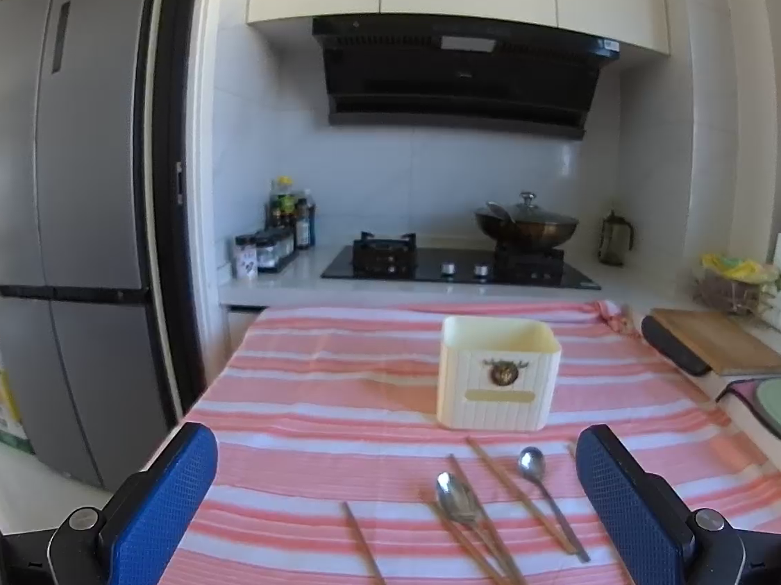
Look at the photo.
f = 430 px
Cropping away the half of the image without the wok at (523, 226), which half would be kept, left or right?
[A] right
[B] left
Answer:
[A] right
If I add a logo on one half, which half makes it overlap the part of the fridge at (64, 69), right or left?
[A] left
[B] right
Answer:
[A] left
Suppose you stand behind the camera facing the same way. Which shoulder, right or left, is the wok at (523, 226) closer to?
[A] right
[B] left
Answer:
[A] right
